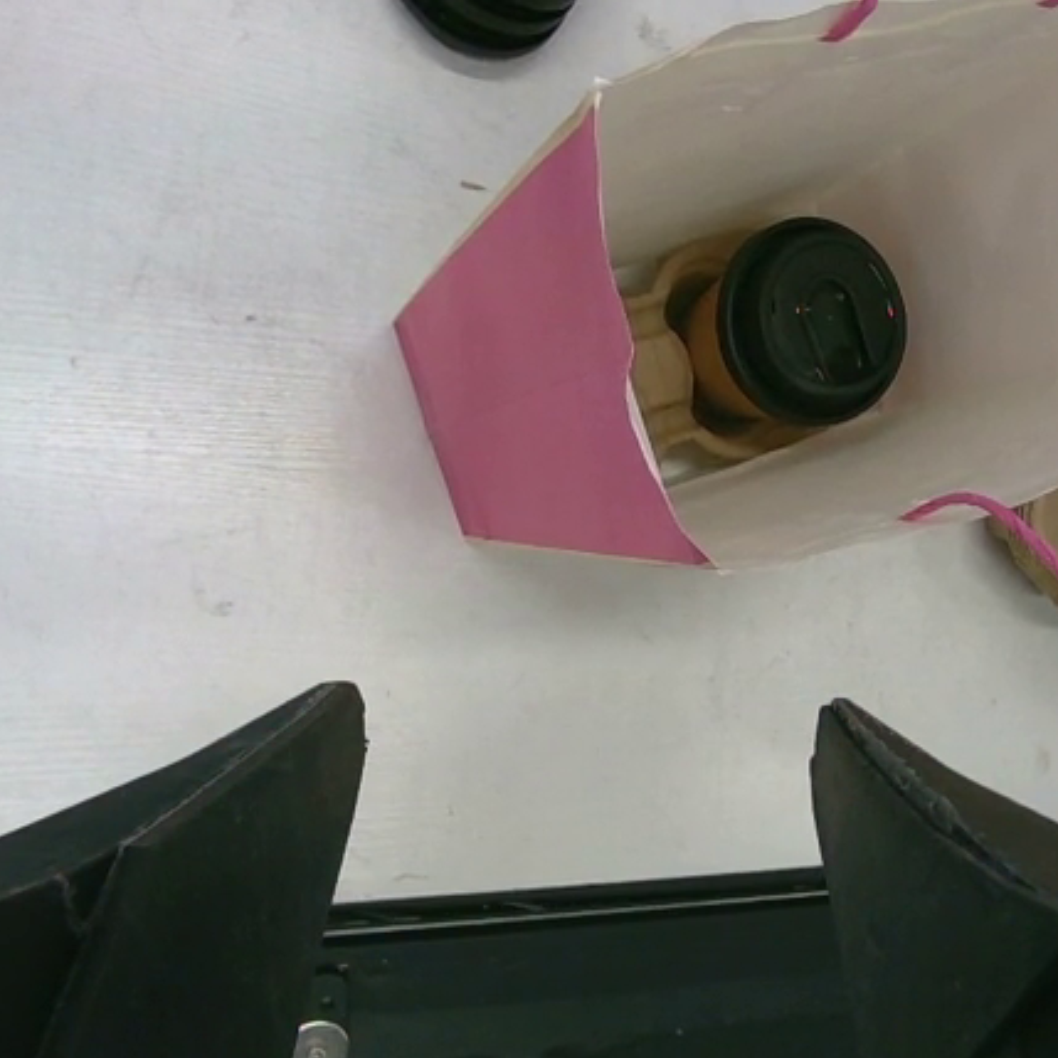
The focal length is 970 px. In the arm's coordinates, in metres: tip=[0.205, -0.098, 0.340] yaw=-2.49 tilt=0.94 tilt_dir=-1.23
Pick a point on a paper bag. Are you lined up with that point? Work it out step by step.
Paper bag: pixel (1056, 168)
Where the gripper would land if it went straight down: (348, 631)
Gap right in the picture ≈ 0.220 m
Gap up in the picture ≈ 0.170 m
Picture right, in the arm's axes = (cos(yaw), sin(yaw)) = (cos(-2.49), sin(-2.49)) = (-0.795, -0.606)
Picture up, in the arm's axes = (-sin(yaw), cos(yaw)) = (0.606, -0.795)
Move = gap right × picture right + gap up × picture up = 0.220 × (-0.795, -0.606) + 0.170 × (0.606, -0.795) = (-0.072, -0.268) m
Goal = tip + move = (0.205, -0.098) + (-0.072, -0.268) = (0.133, -0.366) m
Distance to move = √((-0.072)² + (-0.268)²) = 0.278 m
Lined up (within 0.02 m)? 0.278 ≥ 0.02, so no
